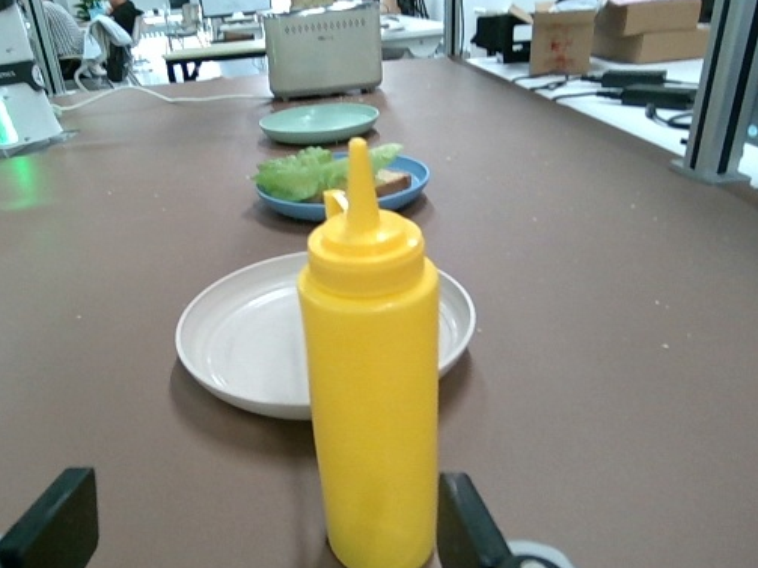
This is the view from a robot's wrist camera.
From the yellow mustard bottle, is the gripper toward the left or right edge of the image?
Left.
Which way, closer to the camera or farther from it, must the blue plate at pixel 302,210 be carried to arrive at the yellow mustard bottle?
Closer.
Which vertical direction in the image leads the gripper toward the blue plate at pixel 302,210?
Up.
